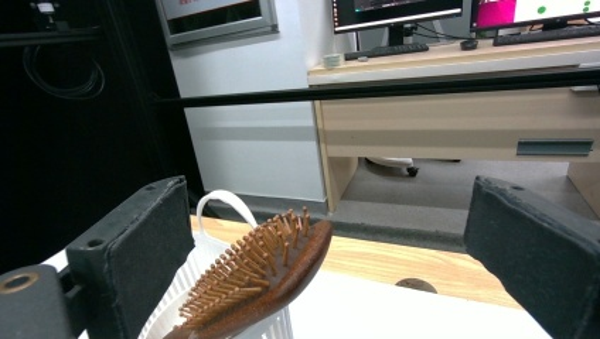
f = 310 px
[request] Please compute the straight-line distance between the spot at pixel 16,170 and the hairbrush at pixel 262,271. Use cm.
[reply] Approximately 140.1 cm.
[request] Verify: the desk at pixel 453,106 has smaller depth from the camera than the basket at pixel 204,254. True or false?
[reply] false
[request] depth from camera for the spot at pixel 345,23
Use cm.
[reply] Roughly 156.6 cm.
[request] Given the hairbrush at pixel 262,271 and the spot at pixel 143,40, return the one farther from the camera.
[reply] The spot at pixel 143,40 is more distant.
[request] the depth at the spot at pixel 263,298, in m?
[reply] I'd say 0.159 m.
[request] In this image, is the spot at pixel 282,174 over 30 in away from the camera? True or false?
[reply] true
